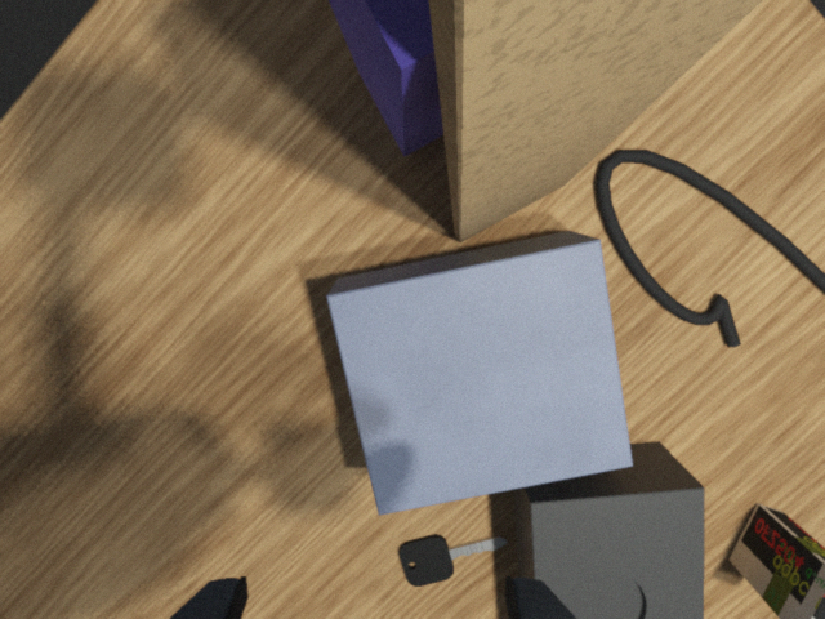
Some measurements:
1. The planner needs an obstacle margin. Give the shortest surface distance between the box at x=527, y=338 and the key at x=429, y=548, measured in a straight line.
about 0.042 meters
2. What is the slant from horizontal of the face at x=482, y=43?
about 80°
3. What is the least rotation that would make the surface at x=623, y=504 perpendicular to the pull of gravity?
about 0°
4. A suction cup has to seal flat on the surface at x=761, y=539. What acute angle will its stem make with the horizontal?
about 0°
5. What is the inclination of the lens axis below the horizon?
about 78°
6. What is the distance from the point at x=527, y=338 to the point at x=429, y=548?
about 0.136 meters
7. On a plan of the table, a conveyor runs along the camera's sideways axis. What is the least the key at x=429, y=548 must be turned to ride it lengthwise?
about 15°
